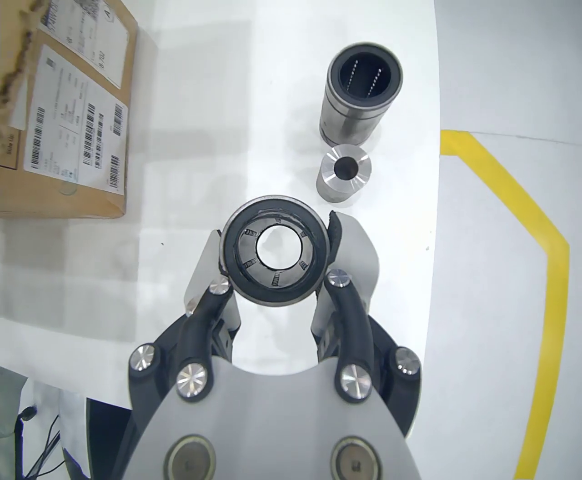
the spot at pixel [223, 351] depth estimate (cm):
8.1
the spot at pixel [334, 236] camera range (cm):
9.9
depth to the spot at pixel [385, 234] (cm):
20.3
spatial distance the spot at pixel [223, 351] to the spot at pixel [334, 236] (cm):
6.5
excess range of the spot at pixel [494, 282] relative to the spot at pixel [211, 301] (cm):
61.2
